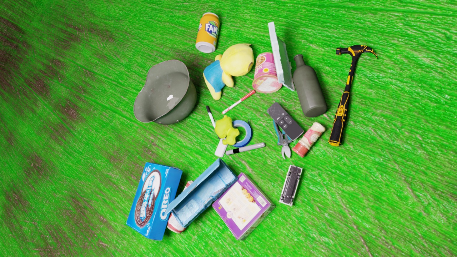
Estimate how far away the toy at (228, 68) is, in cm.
117.4
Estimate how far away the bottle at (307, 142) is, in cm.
95.6
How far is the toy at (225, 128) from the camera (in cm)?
108.1
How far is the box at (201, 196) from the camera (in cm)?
99.0
